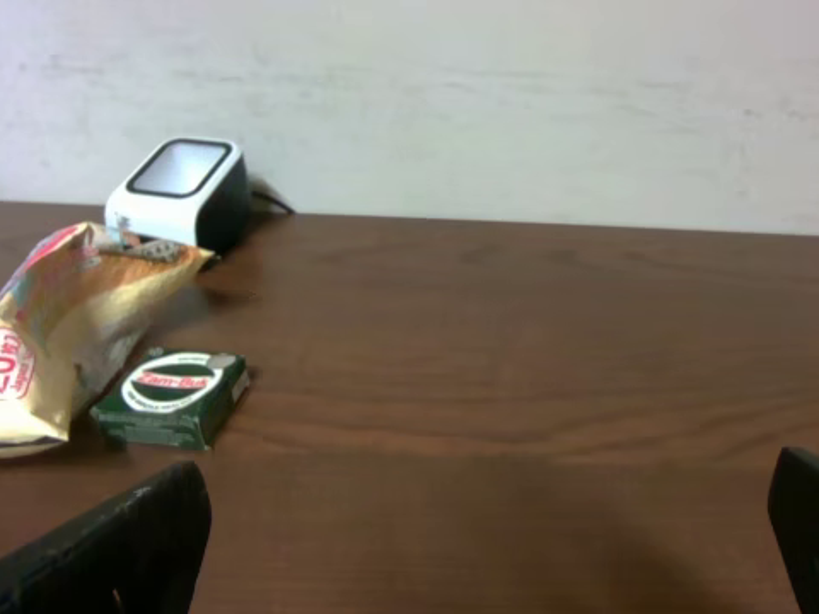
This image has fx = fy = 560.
Is the yellow snack bag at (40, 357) left or right of the gripper, and by how much? Use a full sentence.

The left/right displacement of the yellow snack bag relative to the tool tip is 23.0 centimetres left.

Tell me how much farther the gripper must advance to line up with the yellow snack bag. Use a full sentence.

The approach-axis offset between the TCP and the yellow snack bag is 17.7 centimetres.

